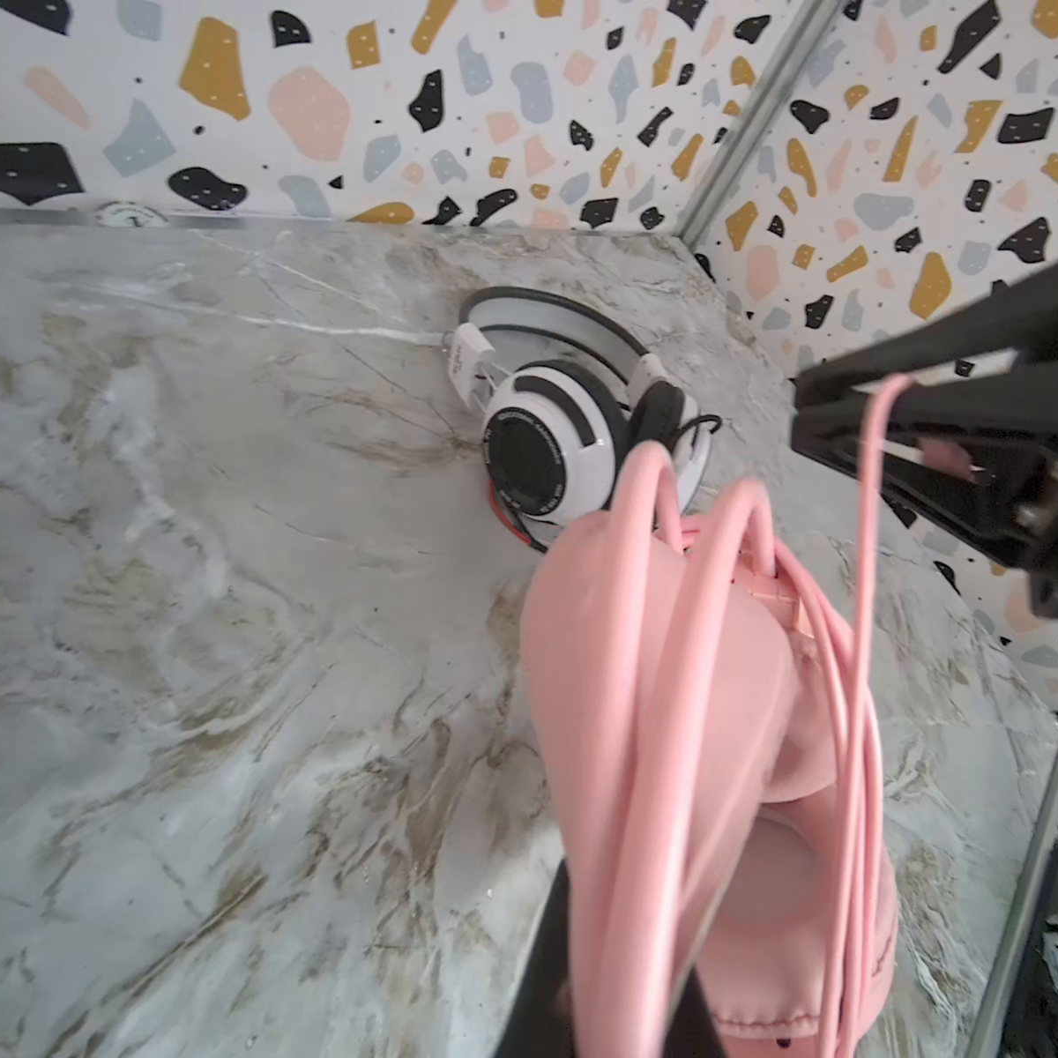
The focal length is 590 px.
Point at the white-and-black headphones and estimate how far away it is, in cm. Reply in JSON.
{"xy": [562, 435], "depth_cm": 35.0}
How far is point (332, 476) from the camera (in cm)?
36.0
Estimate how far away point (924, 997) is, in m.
0.390
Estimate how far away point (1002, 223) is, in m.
0.603
